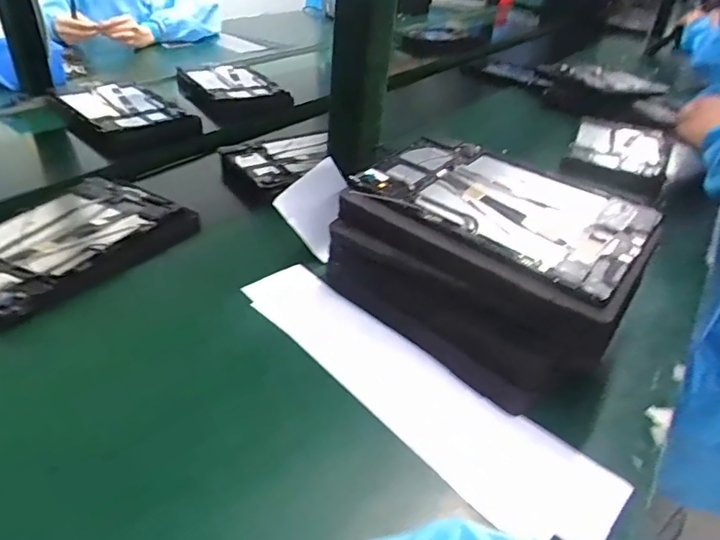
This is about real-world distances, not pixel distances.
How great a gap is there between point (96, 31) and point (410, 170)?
100.4 cm

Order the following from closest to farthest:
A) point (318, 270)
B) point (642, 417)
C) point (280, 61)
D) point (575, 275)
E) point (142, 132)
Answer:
point (575, 275) < point (642, 417) < point (318, 270) < point (142, 132) < point (280, 61)

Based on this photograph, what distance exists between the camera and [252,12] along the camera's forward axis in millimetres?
1442

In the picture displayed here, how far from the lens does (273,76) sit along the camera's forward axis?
1.133 m

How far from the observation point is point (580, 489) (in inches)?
15.97

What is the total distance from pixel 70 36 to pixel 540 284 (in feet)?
3.951

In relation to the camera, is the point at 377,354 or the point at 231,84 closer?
the point at 377,354

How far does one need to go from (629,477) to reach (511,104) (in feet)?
3.147

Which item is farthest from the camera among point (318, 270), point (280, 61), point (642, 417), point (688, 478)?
point (280, 61)

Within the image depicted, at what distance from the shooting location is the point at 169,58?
4.028 feet

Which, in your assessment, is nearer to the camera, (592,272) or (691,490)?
(592,272)

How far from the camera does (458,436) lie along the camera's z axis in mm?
460

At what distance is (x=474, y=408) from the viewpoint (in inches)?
17.45

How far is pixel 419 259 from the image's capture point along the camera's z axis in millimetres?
436

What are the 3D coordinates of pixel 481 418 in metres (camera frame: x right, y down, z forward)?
(0.104, 0.126, 0.441)

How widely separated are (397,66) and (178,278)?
5.212 feet

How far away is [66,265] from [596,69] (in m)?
1.194

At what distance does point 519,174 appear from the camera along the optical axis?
50.0cm

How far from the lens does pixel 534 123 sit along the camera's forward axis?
1.069m

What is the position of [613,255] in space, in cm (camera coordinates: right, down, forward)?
(20.1, -1.1, 41.0)

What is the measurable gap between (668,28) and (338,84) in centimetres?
210.4

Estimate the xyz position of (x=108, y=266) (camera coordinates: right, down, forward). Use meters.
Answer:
(-0.263, -0.003, 0.543)
